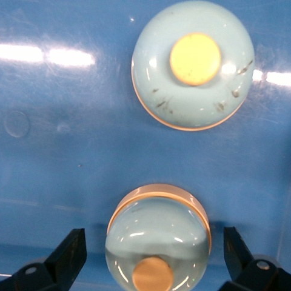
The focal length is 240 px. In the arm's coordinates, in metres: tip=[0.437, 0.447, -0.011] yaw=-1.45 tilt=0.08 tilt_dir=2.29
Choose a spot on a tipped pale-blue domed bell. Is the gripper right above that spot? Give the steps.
Tipped pale-blue domed bell: at (156, 233)
Where the gripper would land: (154, 231)
Error right in the image ≈ 0.007 m
Error up in the image ≈ 0.023 m
Image right, in the arm's axes = (cos(yaw), sin(yaw)) = (cos(-1.45), sin(-1.45)) = (0.121, -0.993)
Image up, in the arm's axes = (-sin(yaw), cos(yaw)) = (0.993, 0.121)
Move = error right · image right + error up · image up = 0.007 · (0.121, -0.993) + 0.023 · (0.993, 0.121) = (0.024, -0.004) m
Goal = tip + move = (0.437, 0.447) + (0.024, -0.004) = (0.461, 0.443) m
Length of the move = √(0.024² + (-0.004)²) = 0.024 m
Lined up (within 0.02 m)? 0.024 ≥ 0.02, so no
